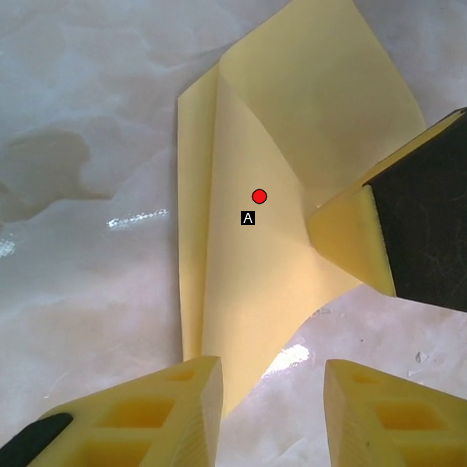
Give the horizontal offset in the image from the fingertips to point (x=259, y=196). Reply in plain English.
0.6 centimeters to the left.

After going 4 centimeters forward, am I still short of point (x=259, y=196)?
Yes

